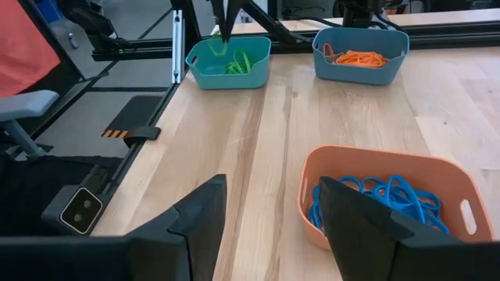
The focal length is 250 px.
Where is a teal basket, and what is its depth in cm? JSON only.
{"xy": [207, 65], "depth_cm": 53.7}
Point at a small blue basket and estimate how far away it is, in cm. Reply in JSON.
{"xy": [386, 42], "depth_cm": 45.8}
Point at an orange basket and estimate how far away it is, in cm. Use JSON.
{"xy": [433, 175], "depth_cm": 26.2}
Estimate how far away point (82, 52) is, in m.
2.74
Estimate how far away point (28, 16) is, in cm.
183.1
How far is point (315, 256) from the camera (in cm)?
25.9
